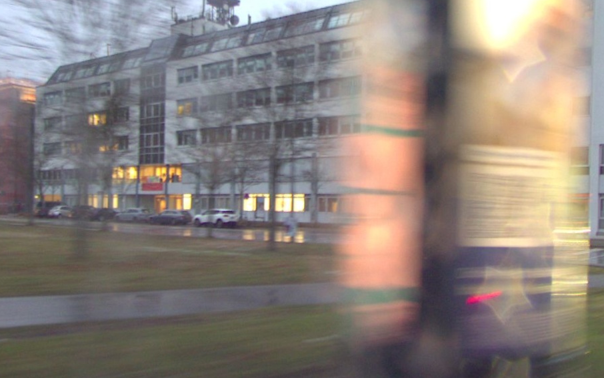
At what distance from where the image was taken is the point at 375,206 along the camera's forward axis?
14.4ft

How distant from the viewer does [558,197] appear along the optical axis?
53232mm

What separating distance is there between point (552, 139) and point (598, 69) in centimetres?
573

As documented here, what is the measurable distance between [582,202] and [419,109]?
56.6 metres

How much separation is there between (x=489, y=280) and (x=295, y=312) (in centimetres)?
449

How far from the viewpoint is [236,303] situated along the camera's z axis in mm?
8953

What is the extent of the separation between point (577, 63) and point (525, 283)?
4371 cm

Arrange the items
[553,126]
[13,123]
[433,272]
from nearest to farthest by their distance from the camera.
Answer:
[433,272]
[13,123]
[553,126]

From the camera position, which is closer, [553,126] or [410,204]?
[410,204]

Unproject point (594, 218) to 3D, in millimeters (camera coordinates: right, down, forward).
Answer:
(21395, 2136, 50998)

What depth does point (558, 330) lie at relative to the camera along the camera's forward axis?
24.9 ft

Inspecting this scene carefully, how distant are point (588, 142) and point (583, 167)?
522cm

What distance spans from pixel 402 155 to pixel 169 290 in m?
6.80

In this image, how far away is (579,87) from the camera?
52211 millimetres

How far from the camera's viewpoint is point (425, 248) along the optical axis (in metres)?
4.12

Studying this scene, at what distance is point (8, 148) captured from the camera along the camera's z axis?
1662 inches

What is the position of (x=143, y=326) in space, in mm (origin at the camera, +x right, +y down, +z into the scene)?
(-1718, 1428, 6988)

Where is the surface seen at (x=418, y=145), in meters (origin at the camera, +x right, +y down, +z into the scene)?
(0.71, -0.25, 4.20)

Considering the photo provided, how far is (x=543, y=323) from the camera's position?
778 cm

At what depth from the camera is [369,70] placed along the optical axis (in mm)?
4466

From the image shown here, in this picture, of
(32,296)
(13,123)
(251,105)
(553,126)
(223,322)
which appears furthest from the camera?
(553,126)

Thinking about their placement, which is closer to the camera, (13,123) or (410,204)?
(410,204)

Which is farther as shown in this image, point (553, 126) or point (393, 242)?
point (553, 126)
